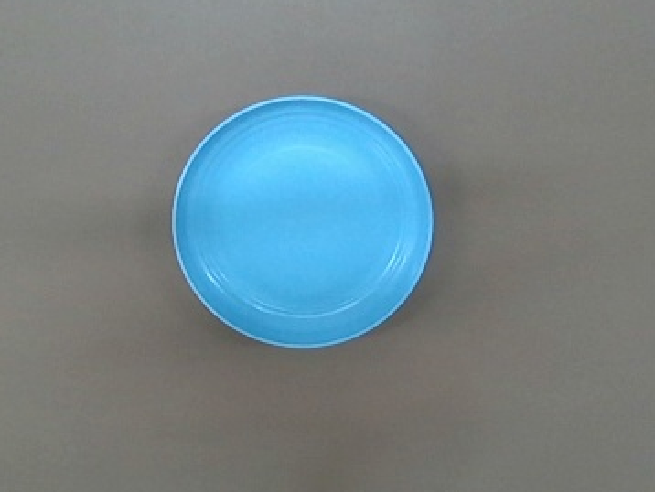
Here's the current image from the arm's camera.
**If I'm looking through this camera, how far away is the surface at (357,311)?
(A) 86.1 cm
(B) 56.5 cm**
B

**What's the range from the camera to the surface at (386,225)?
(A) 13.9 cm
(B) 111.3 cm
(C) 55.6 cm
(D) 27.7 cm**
C

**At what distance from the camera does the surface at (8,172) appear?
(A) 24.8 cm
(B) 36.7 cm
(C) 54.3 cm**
C

